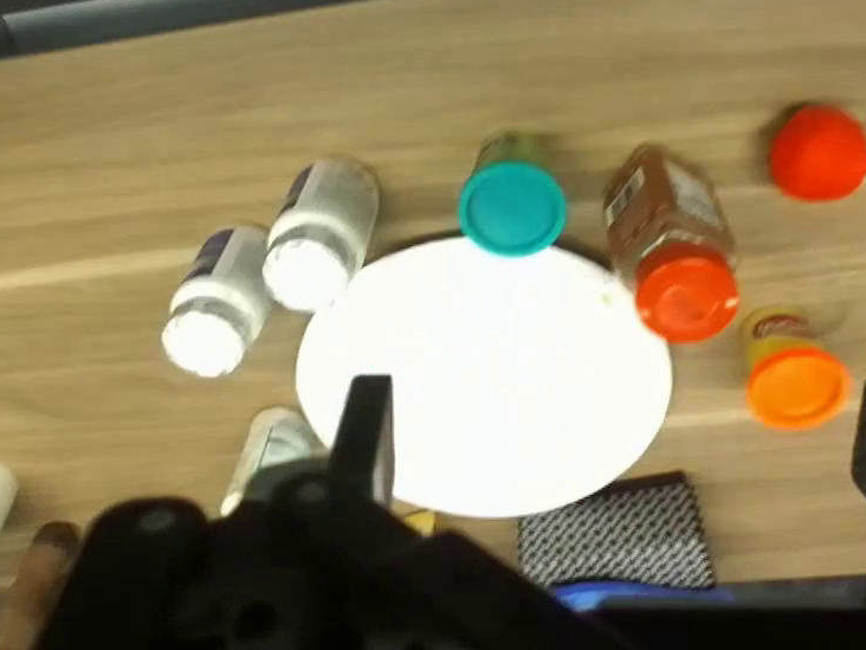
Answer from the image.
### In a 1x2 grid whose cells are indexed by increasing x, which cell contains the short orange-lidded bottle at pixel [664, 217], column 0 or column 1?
column 1

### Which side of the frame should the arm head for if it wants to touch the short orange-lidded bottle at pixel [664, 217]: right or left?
right

